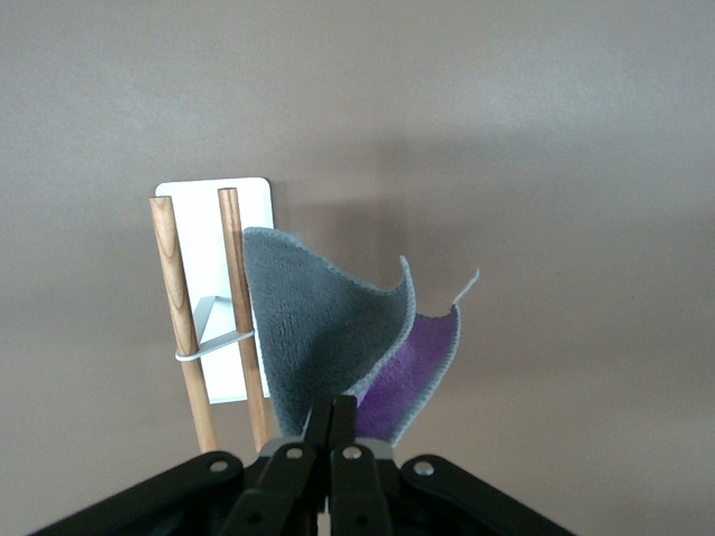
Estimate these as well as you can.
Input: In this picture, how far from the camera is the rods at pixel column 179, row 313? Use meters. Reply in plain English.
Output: The rods at pixel column 179, row 313 lies at roughly 0.317 meters from the camera.
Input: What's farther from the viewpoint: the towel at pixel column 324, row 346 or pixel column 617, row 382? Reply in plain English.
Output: Comparing the towel at pixel column 324, row 346 with pixel column 617, row 382, the object at greater depth is pixel column 617, row 382.
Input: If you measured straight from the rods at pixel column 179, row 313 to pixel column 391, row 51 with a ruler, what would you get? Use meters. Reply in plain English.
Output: The 3D distance between the rods at pixel column 179, row 313 and pixel column 391, row 51 comes to 0.302 meters.
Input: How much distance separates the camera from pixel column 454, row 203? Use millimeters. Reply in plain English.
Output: In this image, the depth of pixel column 454, row 203 is roughly 459 millimeters.
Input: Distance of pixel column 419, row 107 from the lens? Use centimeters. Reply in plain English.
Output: Pixel column 419, row 107 appears at a camera distance of 42.6 centimeters.
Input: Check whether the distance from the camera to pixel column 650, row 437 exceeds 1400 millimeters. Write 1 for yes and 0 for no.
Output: 0
